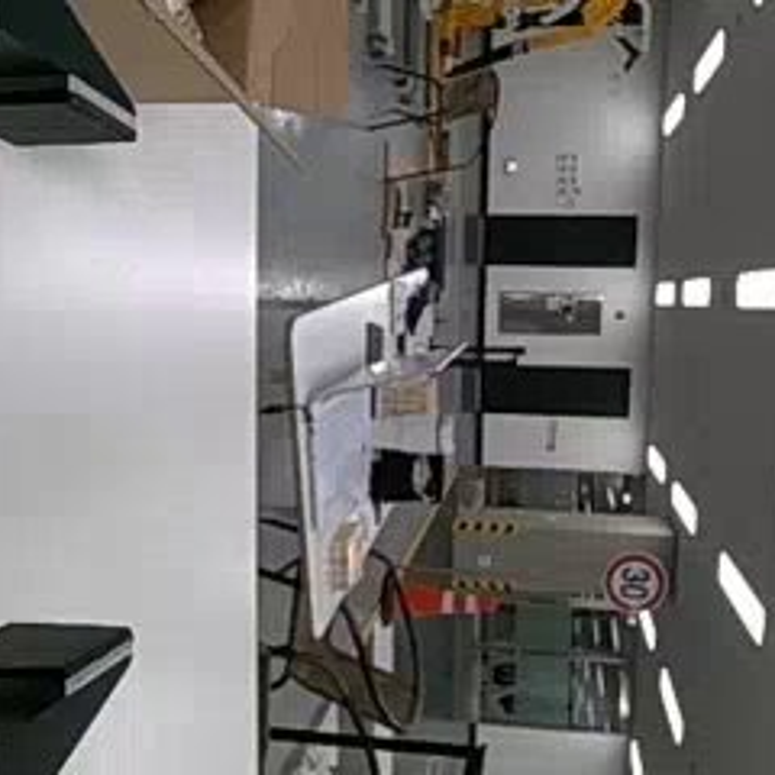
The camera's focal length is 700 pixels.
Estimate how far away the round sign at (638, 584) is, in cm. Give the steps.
Actual size ≈ 43.9 cm
Edge pixels: (605, 584), (666, 584)
Size in pixels = 666 − 605 = 61 px
Distance from the camera = focal length × actual size ÷ size in pixels = 700 × 43.9 ÷ 61 = 503.8 cm
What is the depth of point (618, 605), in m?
5.079
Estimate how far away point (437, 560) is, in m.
8.423
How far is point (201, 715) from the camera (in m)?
0.614
